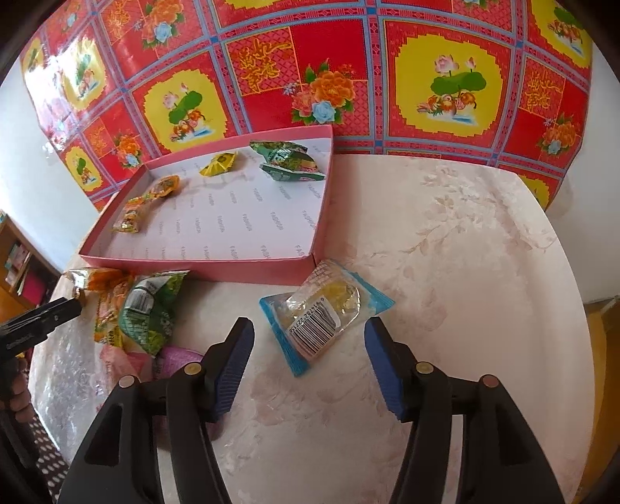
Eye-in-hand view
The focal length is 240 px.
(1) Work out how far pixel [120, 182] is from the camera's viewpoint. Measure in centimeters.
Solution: 30.4 centimeters
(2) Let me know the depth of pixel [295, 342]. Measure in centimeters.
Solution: 12.3 centimeters
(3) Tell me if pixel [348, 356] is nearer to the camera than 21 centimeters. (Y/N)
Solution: Y
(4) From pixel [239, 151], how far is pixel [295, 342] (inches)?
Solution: 8.9 inches
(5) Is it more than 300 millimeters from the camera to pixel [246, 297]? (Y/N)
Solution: N
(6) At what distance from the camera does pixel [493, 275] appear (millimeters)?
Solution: 125 millimeters
